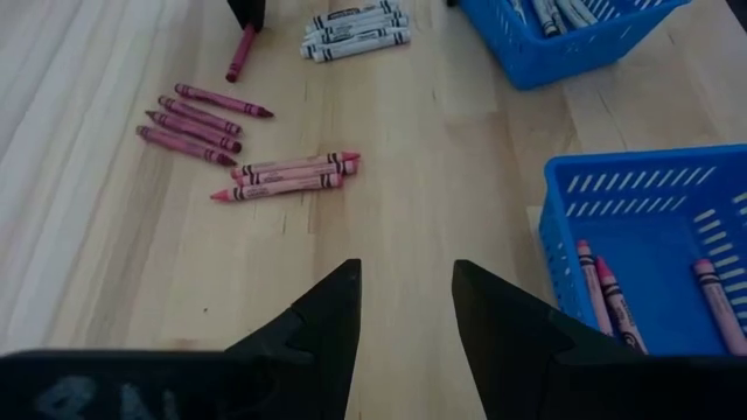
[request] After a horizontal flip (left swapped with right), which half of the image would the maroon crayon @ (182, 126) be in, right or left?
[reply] Right.
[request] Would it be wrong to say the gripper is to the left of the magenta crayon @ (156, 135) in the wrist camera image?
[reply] Yes.
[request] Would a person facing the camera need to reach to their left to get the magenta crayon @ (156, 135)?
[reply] No.
